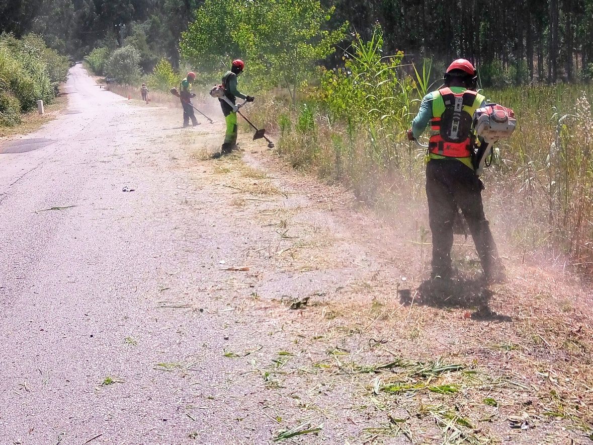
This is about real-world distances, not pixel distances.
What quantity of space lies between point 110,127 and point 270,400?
21557 mm

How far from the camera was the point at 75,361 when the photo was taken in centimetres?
423

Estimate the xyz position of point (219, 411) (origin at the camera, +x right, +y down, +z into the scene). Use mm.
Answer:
(-423, 1038, 3500)

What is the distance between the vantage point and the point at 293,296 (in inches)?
207

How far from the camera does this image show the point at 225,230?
293 inches

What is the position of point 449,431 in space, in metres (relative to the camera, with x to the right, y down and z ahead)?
(0.76, 1.03, 3.15)

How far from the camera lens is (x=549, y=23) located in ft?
131

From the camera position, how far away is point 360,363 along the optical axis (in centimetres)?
396

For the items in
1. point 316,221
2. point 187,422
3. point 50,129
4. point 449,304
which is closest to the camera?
point 187,422

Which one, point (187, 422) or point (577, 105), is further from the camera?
point (577, 105)

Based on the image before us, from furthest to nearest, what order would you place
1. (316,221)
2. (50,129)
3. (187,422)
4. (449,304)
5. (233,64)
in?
(50,129), (233,64), (316,221), (449,304), (187,422)

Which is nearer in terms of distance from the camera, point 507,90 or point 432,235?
point 432,235

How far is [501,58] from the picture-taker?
50.1 metres

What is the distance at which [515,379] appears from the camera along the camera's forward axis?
3613 mm

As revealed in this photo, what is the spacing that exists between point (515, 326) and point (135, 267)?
3.61m

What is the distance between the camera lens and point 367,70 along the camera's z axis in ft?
27.3

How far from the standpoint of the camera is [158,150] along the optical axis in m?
15.0

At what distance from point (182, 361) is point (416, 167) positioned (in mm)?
4458

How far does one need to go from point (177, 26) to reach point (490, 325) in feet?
262

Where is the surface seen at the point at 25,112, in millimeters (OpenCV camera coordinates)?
(-14206, -5769, 33438)

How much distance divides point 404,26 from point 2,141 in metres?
33.5

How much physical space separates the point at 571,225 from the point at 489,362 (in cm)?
223

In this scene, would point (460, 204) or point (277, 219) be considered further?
point (277, 219)
